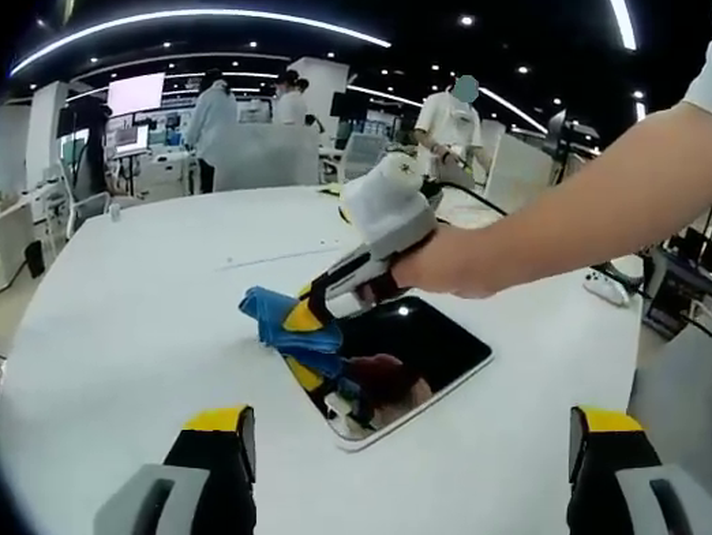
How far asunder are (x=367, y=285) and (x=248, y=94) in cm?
662.2

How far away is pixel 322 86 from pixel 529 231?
20.560 feet

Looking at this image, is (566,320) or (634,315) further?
(634,315)

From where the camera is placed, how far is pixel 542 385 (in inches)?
11.04

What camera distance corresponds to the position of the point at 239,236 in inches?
23.69

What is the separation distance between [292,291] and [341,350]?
0.482 ft

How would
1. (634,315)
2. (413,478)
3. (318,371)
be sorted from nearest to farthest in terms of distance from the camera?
(413,478) < (318,371) < (634,315)

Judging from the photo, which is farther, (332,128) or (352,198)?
(332,128)

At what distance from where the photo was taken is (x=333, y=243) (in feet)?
2.015

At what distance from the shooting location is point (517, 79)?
3.764 meters

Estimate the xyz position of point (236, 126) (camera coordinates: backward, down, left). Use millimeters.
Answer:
(-991, -558, 496)

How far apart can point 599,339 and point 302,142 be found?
1.236 metres

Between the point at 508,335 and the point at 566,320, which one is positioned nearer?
the point at 508,335

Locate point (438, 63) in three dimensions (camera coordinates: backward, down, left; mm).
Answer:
(-4320, -3887, -1351)

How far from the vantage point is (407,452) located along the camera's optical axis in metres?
0.210

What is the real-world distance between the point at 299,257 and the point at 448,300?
27.9 centimetres

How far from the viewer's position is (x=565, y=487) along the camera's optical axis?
15.3 cm

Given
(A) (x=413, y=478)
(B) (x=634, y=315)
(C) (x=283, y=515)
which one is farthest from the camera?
(B) (x=634, y=315)

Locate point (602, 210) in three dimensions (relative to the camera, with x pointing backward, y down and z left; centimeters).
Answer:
(-14.4, -4.3, -16.7)

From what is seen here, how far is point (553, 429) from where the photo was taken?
0.219 meters

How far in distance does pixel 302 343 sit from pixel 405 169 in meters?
0.201

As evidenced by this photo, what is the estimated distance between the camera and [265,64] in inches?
195.90

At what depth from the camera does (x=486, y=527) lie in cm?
13.7
